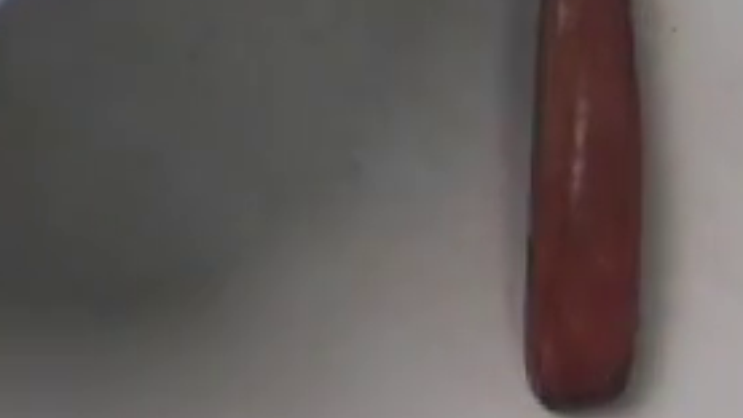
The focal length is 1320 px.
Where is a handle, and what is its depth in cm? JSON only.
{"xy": [586, 175], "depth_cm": 18.1}
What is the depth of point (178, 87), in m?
0.177
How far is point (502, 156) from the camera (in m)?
0.186
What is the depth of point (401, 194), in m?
0.184
